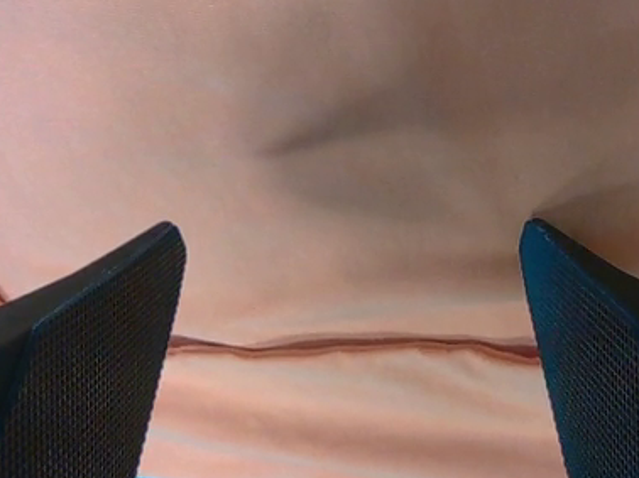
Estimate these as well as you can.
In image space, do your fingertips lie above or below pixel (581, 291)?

above

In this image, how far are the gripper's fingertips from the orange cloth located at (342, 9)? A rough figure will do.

roughly 5 centimetres

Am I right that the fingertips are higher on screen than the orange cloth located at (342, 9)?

no

